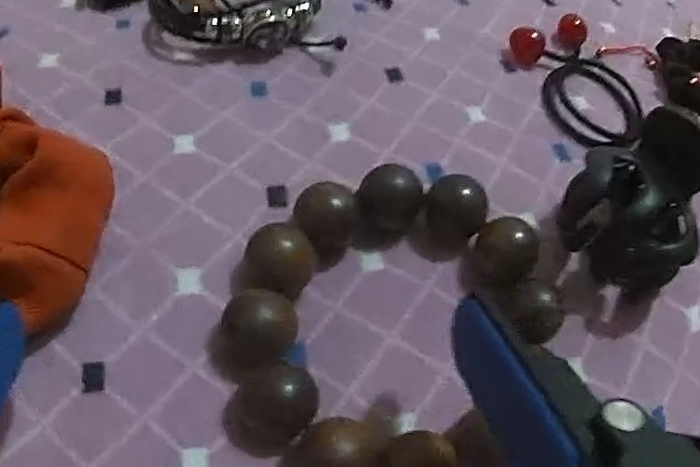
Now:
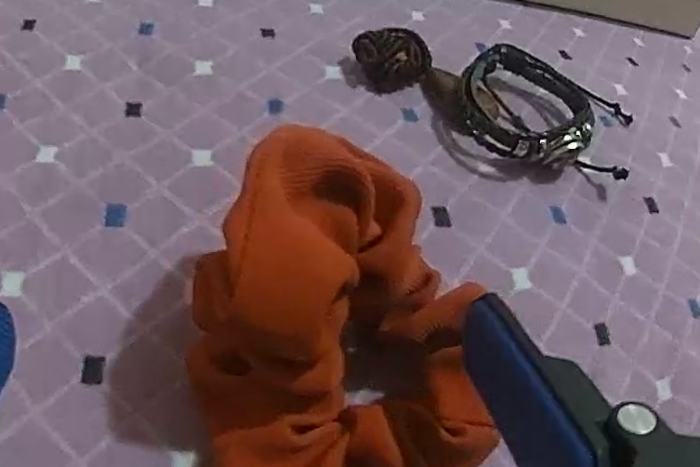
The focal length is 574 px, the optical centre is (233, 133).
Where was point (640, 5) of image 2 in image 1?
out of view
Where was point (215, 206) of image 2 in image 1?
out of view
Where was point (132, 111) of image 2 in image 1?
out of view
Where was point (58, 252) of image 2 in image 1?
out of view
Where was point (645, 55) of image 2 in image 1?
out of view
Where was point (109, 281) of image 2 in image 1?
out of view
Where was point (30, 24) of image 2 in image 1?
out of view
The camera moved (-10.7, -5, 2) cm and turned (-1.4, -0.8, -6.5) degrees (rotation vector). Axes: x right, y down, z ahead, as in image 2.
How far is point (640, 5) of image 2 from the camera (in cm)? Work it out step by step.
Match in image 1: out of view, so can't triangulate
Depth ≈ 28.8 cm
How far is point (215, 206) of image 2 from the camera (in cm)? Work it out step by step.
Match in image 1: out of view, so can't triangulate
Depth ≈ 18.0 cm
